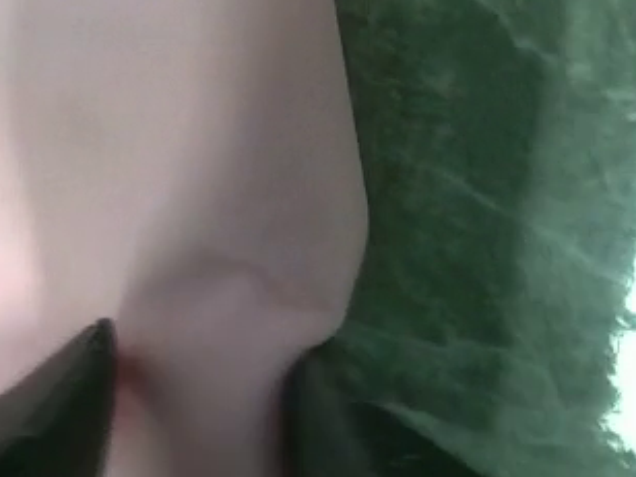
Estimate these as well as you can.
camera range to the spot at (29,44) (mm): 141
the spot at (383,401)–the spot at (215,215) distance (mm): 47
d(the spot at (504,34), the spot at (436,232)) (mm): 34
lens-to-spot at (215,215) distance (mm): 142
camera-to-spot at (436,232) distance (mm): 142
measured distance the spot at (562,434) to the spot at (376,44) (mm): 75
